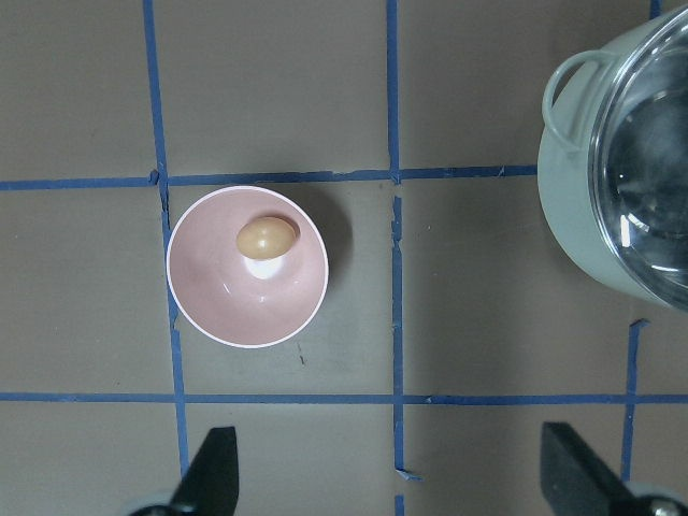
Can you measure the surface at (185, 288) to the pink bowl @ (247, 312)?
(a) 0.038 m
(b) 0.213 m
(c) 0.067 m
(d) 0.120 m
c
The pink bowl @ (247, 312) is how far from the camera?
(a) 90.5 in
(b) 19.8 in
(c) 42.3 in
b
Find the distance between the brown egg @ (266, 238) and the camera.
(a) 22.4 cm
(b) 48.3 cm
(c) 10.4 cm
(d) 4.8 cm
b
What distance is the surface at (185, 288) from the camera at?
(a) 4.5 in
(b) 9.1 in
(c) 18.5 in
c
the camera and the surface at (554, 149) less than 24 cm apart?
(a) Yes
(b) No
b
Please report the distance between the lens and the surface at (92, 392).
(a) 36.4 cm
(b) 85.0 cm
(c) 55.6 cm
c
